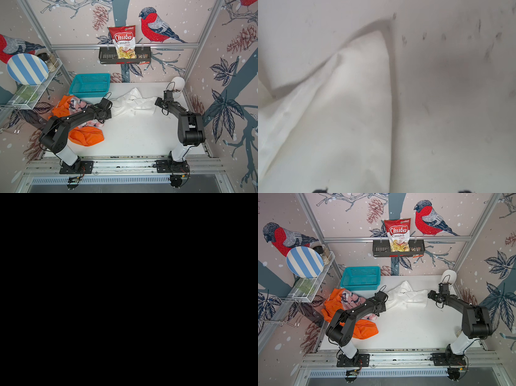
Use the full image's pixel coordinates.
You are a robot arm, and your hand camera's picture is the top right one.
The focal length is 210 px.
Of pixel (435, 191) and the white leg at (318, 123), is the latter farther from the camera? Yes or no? Yes.
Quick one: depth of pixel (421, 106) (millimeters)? 165 mm from the camera.
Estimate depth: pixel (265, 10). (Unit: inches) The camera is 9.6 in from pixel (265, 10).
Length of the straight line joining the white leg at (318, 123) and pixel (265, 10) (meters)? Just about 0.158 m.
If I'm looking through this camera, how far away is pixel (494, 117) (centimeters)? I'd estimate 14.7 cm.
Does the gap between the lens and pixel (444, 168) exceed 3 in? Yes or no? Yes.
